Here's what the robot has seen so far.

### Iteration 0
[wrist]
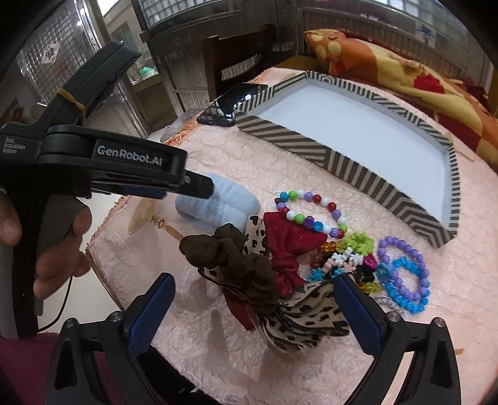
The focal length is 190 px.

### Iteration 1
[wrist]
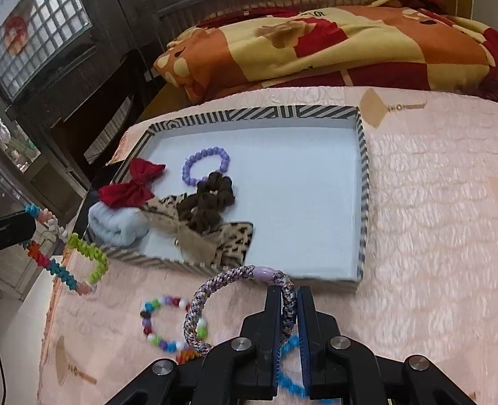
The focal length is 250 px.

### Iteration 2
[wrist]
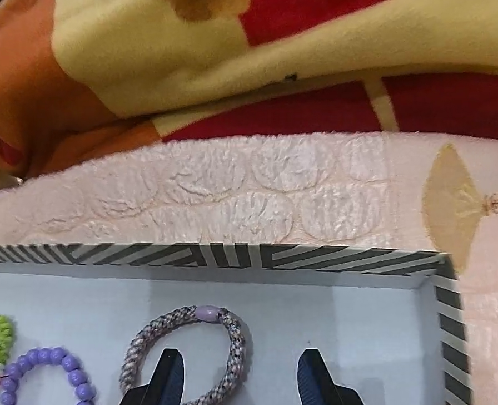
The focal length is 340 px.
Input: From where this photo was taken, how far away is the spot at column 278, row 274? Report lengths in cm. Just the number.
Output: 15.3
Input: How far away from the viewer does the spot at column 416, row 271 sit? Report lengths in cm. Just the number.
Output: 13.6
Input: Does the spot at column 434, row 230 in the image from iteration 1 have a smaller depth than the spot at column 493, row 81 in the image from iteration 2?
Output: Nope
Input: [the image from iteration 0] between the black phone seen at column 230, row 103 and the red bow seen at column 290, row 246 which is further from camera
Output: black phone
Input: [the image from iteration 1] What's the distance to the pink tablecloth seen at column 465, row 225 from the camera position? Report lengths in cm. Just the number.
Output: 19.0
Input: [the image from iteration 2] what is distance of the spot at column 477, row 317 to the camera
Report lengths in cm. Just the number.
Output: 14.2
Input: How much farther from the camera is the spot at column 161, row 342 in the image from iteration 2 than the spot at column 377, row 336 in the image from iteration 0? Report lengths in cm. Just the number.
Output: 9.5
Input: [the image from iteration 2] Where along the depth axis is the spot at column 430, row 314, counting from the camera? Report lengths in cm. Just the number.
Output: 13.3
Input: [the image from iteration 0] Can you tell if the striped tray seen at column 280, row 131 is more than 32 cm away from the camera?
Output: Nope
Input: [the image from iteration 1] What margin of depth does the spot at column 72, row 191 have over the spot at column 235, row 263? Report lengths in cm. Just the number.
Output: 156.6
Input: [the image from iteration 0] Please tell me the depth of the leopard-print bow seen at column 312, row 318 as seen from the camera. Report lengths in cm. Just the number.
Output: 11.6
